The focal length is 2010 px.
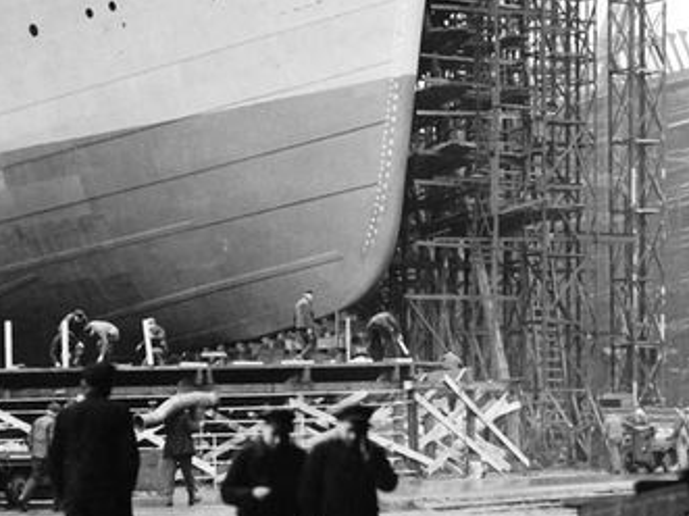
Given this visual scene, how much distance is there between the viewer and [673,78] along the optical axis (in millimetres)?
57189

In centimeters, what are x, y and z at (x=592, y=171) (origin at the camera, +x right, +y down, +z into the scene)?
(516, -180, 4204)

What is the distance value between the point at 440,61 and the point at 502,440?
852cm

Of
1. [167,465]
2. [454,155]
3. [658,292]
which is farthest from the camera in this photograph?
[658,292]

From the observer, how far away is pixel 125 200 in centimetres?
2728

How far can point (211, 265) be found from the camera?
27.4 m

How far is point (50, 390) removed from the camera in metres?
26.0

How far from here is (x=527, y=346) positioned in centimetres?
3430

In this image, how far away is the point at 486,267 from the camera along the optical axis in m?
35.0

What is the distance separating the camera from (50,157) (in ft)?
90.2

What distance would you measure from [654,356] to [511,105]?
9.57 meters

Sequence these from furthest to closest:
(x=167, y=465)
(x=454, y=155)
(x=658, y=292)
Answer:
(x=658, y=292) → (x=454, y=155) → (x=167, y=465)

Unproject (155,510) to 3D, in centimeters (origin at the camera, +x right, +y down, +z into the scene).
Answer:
(-198, 264, 2114)

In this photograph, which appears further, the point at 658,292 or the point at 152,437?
the point at 658,292

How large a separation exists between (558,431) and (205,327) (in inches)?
306

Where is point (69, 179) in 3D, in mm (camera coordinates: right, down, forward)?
(-3766, -1069, 27502)

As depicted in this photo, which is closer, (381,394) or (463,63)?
(381,394)

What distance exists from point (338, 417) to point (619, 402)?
25314 millimetres

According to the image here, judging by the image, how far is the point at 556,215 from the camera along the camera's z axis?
34.5 metres

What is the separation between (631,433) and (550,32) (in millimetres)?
8520

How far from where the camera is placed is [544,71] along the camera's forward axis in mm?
35153

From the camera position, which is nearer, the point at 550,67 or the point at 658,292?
the point at 550,67

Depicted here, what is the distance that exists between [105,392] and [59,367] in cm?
1800
